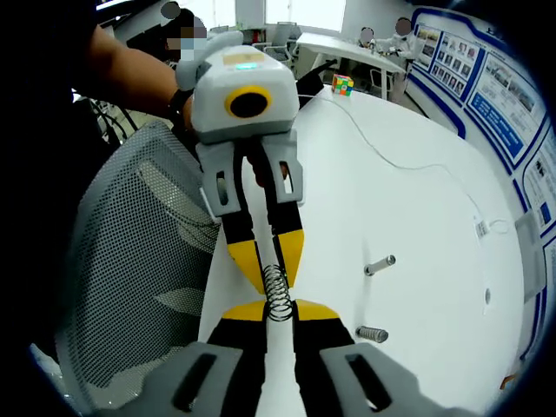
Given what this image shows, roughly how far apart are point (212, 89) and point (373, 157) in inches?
13.63

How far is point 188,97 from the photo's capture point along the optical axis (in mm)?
150

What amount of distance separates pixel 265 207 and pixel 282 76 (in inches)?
7.76

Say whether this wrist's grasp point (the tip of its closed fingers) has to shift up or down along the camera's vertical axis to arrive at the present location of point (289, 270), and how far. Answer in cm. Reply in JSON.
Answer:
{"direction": "up", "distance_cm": 2.0}

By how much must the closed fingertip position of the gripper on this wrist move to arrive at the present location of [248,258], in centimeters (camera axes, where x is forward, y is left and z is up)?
(0.5, 2.8, 3.0)

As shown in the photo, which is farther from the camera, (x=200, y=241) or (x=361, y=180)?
(x=361, y=180)

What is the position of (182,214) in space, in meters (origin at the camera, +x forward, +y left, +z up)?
(0.213, 0.128, 0.002)

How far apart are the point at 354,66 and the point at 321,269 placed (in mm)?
2557

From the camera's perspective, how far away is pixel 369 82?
1.586m

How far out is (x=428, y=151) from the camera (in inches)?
14.71

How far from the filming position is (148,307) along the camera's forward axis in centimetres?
15.4

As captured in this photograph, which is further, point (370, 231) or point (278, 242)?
point (370, 231)

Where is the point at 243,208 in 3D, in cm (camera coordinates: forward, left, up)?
(13.6, 2.8, 0.6)

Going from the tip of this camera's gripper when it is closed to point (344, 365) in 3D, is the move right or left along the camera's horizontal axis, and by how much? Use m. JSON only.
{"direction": "right", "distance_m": 0.017}

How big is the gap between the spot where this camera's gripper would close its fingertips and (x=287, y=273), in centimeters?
2.0

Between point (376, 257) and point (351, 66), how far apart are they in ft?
8.395

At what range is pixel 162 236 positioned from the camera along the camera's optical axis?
0.186m

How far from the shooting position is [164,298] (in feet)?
0.583

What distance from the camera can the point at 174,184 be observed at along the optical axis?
7.76 inches

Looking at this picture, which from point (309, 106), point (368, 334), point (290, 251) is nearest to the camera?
point (290, 251)

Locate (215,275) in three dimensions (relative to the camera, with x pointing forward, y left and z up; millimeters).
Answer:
(217, 84, -78)

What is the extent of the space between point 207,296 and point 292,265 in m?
0.139

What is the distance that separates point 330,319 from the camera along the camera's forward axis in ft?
0.247

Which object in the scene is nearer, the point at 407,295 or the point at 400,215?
the point at 407,295

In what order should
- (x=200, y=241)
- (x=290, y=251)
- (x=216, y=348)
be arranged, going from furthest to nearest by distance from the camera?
(x=200, y=241) > (x=290, y=251) > (x=216, y=348)

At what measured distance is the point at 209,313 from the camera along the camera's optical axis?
0.633ft

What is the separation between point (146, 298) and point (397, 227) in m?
0.370
